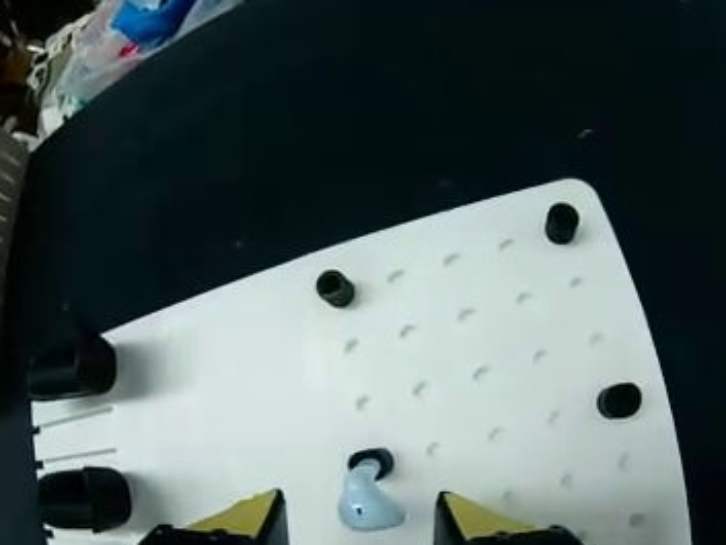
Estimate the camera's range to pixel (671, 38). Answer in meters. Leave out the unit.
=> 0.164
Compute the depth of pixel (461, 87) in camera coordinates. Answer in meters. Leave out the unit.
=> 0.184
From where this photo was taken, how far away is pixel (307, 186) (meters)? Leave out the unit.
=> 0.188
